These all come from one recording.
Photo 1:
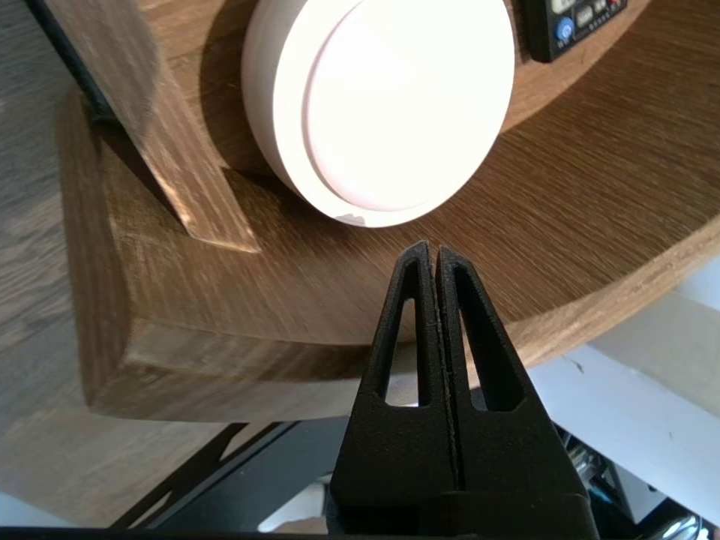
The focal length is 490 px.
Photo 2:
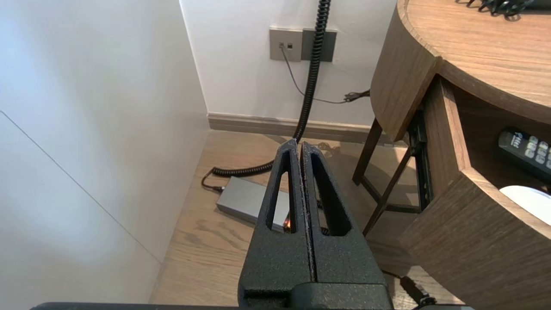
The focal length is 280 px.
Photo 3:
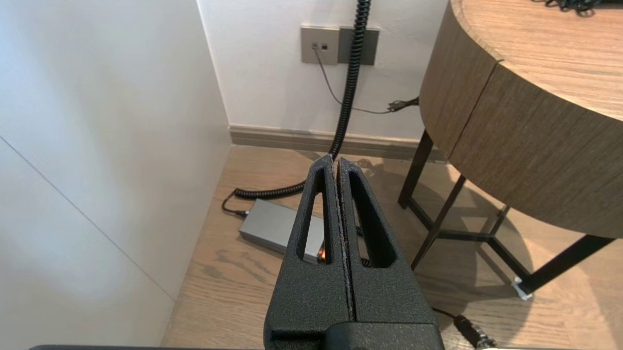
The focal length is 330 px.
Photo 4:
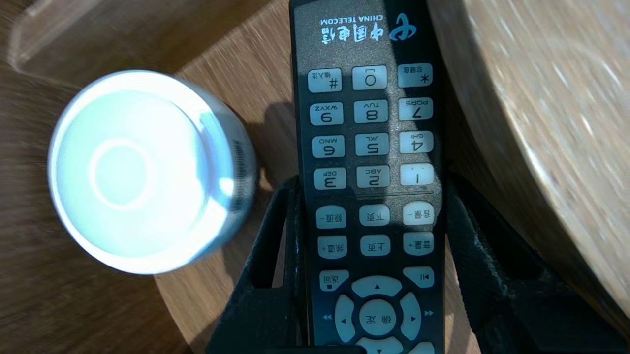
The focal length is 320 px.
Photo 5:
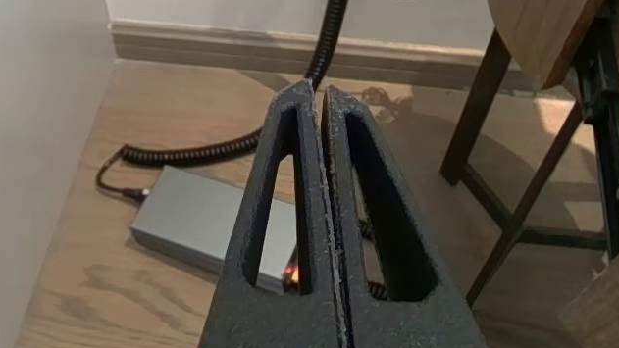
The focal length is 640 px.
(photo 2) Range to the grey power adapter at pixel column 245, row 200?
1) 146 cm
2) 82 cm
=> 2
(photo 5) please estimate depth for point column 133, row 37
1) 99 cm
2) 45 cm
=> 1
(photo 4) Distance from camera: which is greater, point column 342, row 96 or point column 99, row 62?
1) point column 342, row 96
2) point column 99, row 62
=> 2
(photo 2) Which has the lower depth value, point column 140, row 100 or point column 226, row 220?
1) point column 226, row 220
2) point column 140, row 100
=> 2
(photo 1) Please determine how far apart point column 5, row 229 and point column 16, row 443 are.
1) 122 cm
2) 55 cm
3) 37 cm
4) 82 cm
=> 3
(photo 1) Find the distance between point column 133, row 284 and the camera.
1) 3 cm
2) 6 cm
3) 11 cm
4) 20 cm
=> 3
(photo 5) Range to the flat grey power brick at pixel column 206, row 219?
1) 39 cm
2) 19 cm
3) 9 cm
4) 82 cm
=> 4
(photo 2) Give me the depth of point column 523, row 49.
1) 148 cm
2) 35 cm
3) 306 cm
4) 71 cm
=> 2
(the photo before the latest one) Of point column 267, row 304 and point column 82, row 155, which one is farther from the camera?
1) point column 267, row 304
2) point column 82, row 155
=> 2
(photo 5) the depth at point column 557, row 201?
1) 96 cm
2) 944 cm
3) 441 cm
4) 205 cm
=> 1
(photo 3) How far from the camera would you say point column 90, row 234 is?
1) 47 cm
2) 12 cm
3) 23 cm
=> 1
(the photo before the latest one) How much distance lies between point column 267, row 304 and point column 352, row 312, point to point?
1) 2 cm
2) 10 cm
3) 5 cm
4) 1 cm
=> 3
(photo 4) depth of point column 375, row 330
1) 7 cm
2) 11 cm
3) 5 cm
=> 2
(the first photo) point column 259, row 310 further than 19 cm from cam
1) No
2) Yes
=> 1
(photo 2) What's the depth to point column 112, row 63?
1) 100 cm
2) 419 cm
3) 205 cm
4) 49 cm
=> 4
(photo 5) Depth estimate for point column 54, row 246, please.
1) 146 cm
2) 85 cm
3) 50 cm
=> 2
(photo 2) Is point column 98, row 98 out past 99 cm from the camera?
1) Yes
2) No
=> 2
